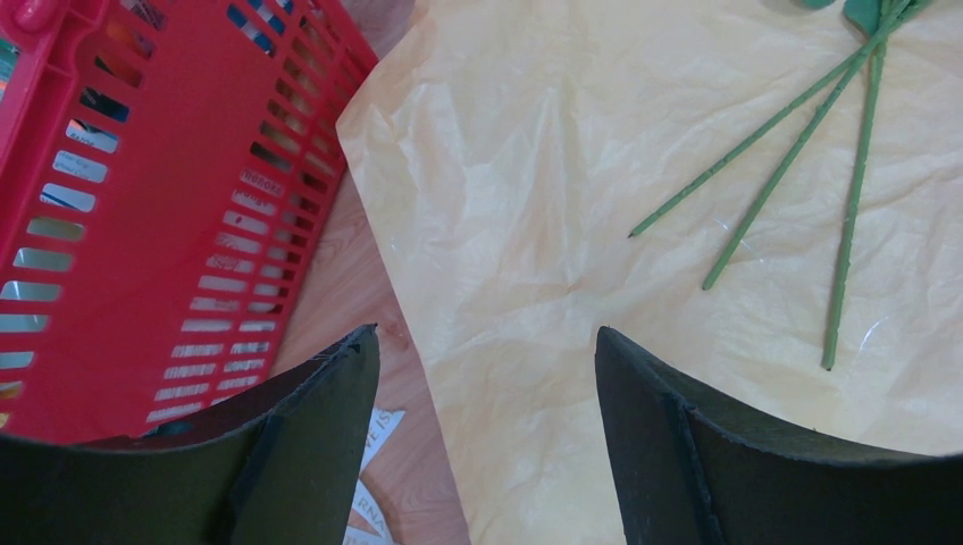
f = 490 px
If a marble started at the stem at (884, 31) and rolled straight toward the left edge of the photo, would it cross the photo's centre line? yes
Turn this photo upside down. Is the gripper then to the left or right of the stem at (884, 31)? right
